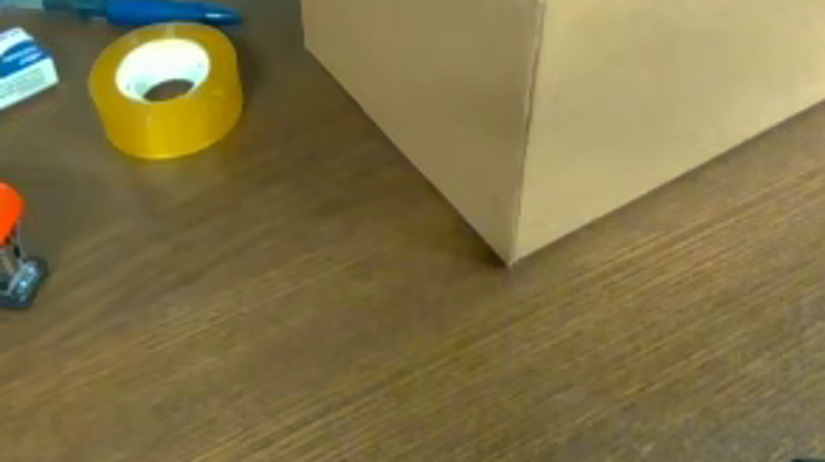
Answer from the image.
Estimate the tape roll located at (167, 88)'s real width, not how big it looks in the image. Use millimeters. 50 millimeters
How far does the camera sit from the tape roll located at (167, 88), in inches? 13.0 inches
